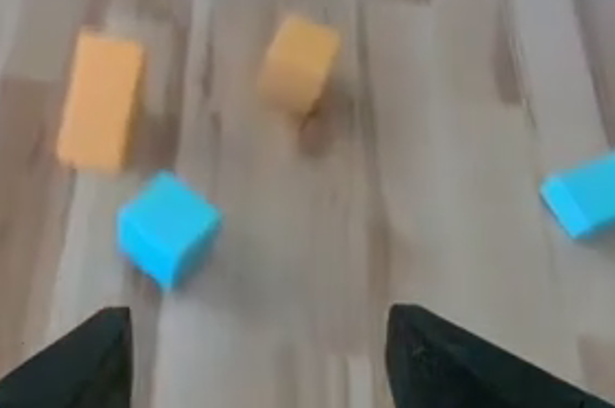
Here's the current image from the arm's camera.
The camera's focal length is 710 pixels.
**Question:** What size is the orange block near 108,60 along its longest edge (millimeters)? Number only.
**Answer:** 57

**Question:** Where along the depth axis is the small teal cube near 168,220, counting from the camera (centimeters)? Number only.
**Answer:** 27.8

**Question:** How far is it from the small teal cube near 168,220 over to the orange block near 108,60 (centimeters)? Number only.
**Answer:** 7.7

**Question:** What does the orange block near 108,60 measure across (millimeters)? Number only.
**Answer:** 31

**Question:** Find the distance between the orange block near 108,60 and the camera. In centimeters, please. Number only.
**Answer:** 30.2

